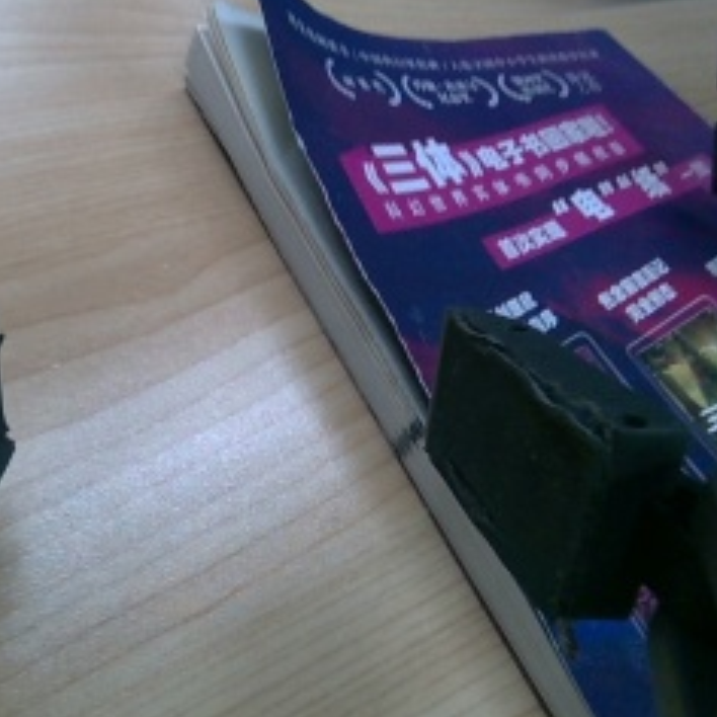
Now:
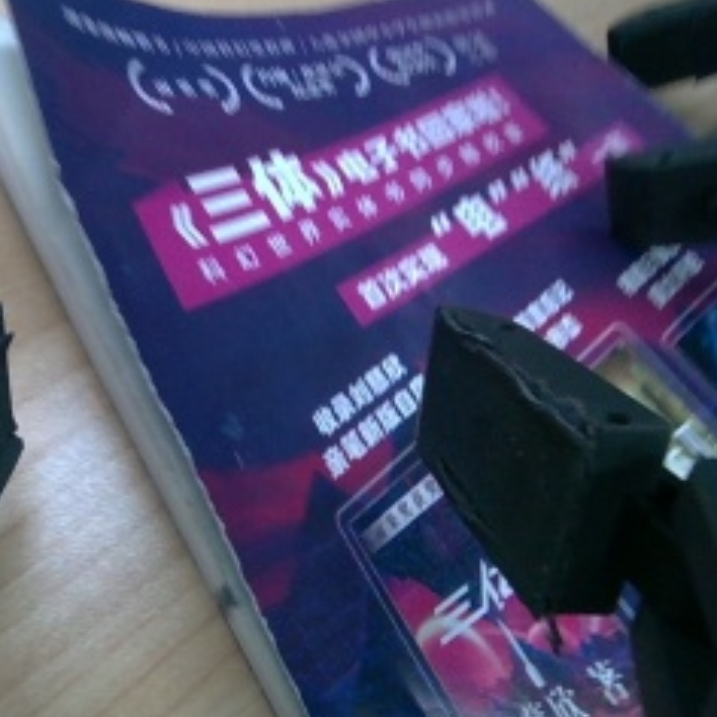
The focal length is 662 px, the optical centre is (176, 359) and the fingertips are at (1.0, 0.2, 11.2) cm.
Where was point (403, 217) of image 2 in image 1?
[530, 197]
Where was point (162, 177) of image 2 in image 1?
[354, 141]
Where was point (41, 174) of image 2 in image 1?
[273, 122]
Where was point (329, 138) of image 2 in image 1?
[470, 134]
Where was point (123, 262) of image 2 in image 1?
[337, 191]
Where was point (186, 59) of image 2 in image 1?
[362, 64]
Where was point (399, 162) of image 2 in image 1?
[525, 158]
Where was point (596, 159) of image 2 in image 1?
[685, 177]
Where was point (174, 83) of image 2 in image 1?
[355, 79]
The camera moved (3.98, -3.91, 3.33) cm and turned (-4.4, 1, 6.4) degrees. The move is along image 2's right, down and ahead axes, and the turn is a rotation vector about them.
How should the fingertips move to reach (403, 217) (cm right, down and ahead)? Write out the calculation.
Same point in image 1: (530, 197)
Lens distortion: small
Without the rotation = (530, 197) rotated by (4.4, -1, -6.4) degrees = (500, 105)
Parallax in y = 105 - 217 = -112 px
Pixels from centre = 105 - 359 = -254 px
Depth = (focal length * move down - pixels from centre * move ahead) / parallax = (662 * (-3.91) - (-254) * 3.33) / (-112) = (-2588.42 - (-845.82)) / (-112) = -1742.6 / (-112) = 15.6 cm
Right of the camera = (x - centre x) * depth / focal length = (403 - 176) * 15.6 / 662 = 5.3 cm
Down from the camera = (y - centre y) * depth / focal length = (217 - 359) * 15.6 / 662 = -3.3 cm
From the fingertips = (right, down, depth) - fingertips = (5.3, -3.3, 15.6) - (1.0, 0.2, 11.2) = (4.3, -3.5, 4.4) cm
Between the fingers? no
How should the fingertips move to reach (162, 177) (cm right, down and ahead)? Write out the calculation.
Same point in image 1: (354, 141)
Lens distortion: small
Without the rotation = (354, 141) rotated by (4.4, -1, -6.4) degrees = (318, 66)
Parallax in x = 318 - 162 = 156 px
Pixels from centre = 318 - 176 = 142 px
Depth = (focal length * move right - pixels from centre * move ahead) / parallax = (662 * 3.98 - 142 * 3.33) / 156 = (2634.76 - 472.86) / 156 = 2161.9 / 156 = 13.9 cm
Right of the camera = (x - centre x) * depth / focal length = (162 - 176) * 13.9 / 662 = -0.3 cm
Down from the camera = (y - centre y) * depth / focal length = (177 - 359) * 13.9 / 662 = -3.8 cm
From the fingertips = (right, down, depth) - fingertips = (-0.3, -3.8, 13.9) - (1.0, 0.2, 11.2) = (-1.3, -4.0, 2.7) cm
Between the fingers? no
